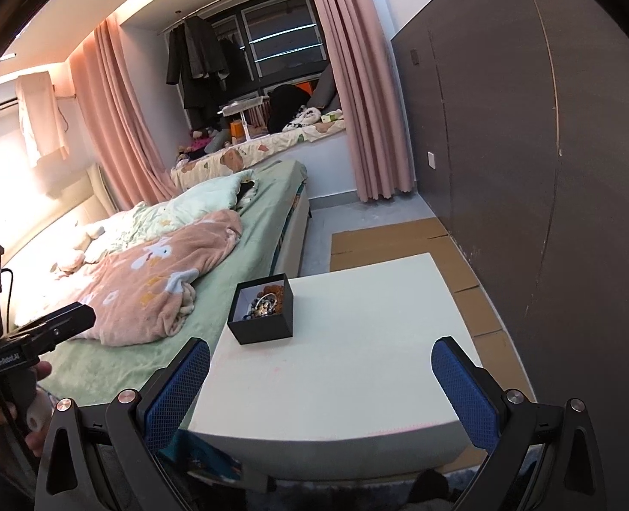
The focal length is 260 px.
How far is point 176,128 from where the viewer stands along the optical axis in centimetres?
218.9

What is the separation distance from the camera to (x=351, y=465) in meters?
0.35

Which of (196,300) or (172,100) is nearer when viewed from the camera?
(196,300)

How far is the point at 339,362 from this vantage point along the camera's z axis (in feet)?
1.22

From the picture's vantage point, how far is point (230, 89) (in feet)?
7.69

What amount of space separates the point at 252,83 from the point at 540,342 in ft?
9.95

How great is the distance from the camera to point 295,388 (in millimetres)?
352

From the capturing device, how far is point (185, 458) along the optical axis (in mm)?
330

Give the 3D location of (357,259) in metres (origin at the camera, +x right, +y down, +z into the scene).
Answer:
(0.226, 0.022, 1.361)

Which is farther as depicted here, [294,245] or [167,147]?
[167,147]

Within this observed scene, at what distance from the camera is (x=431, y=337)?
359 mm

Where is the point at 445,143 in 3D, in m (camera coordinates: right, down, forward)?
(0.626, -0.545, 1.078)

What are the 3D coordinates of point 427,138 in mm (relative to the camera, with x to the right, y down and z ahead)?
(648, -681, 1322)

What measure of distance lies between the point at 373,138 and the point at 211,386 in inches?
65.62

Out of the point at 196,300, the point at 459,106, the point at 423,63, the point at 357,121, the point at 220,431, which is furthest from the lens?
the point at 357,121

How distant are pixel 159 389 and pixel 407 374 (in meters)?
0.33

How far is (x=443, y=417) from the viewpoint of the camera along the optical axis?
0.814 feet

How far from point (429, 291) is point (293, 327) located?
0.835ft

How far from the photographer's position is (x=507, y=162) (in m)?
0.60

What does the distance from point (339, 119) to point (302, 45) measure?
4.469 feet

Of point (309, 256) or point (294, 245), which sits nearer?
point (294, 245)

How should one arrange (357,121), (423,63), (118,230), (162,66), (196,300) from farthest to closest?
(162,66) > (357,121) > (118,230) > (423,63) > (196,300)

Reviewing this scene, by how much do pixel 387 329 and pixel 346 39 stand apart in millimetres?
1688
